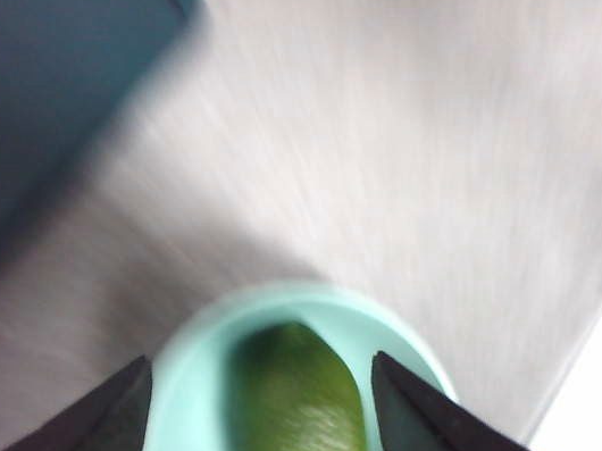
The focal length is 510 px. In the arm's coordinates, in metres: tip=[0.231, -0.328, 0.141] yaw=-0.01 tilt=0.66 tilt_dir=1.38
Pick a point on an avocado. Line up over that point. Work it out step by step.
Avocado: pixel (301, 427)
Spot straight below the gripper: (236, 381)
Offset right in the image: about 0.021 m
Offset up in the image: about -0.017 m
Image right, in the arm's axes = (cos(yaw), sin(yaw)) = (cos(-0.01), sin(-0.01)) = (1.000, -0.010)
Image up, in the arm's axes = (-sin(yaw), cos(yaw)) = (0.010, 1.000)
Move = offset right * image right + offset up * image up = 0.021 * (1.000, -0.010) + (-0.017) * (0.010, 1.000) = (0.021, -0.017) m
Target = tip + move = (0.231, -0.328) + (0.021, -0.017) = (0.252, -0.345) m
Length of the move = sqrt(0.021^2 + (-0.017)^2) = 0.027 m
Lined up before the move (within 0.02 m)? 0.027 >= 0.02, so no
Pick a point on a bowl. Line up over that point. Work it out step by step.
Bowl: pixel (177, 427)
Spot straight below the gripper: (236, 381)
Offset right in the image: about -0.023 m
Offset up in the image: about -0.017 m
Image right, in the arm's axes = (cos(yaw), sin(yaw)) = (cos(-0.01), sin(-0.01)) = (1.000, -0.010)
Image up, in the arm's axes = (-sin(yaw), cos(yaw)) = (0.010, 1.000)
Move = offset right * image right + offset up * image up = -0.023 * (1.000, -0.010) + (-0.017) * (0.010, 1.000) = (-0.023, -0.017) m
Target = tip + move = (0.231, -0.328) + (-0.023, -0.017) = (0.208, -0.345) m
Length of the move = sqrt((-0.023)^2 + (-0.017)^2) = 0.029 m
Lined up before the move (within 0.02 m)? 0.029 >= 0.02, so no
